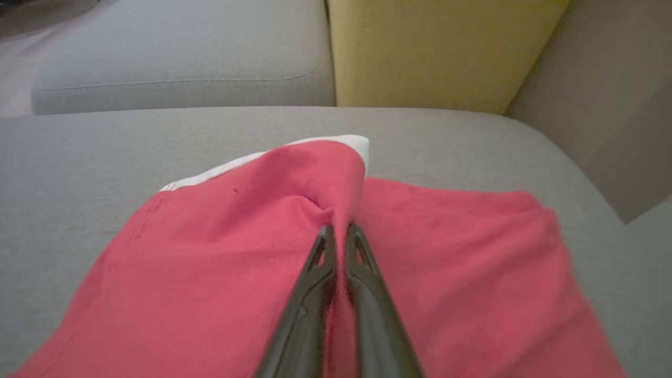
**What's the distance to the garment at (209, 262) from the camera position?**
17.7 centimeters

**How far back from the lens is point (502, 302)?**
17.9 centimeters

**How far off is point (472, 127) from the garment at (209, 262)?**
36.0 centimeters

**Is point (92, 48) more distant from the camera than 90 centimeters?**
no

